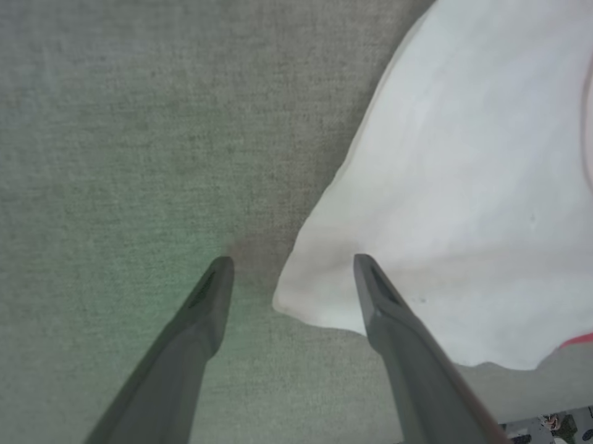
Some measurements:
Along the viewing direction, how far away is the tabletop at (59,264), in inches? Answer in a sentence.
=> From the viewpoint of this photo, the tabletop at (59,264) is 4.0in away.
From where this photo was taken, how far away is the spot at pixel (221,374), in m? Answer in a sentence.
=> Along the camera's viewing axis, the spot at pixel (221,374) is 0.122m out.
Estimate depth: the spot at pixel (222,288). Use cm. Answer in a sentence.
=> The camera sees the spot at pixel (222,288) at a depth of 8.9cm.
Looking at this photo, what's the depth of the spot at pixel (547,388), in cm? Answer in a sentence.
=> The depth of the spot at pixel (547,388) is 15.1cm.
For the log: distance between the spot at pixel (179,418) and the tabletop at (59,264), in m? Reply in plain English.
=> Straight-line distance, the spot at pixel (179,418) to the tabletop at (59,264): 0.073m.
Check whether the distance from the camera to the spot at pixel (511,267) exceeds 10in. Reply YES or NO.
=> NO
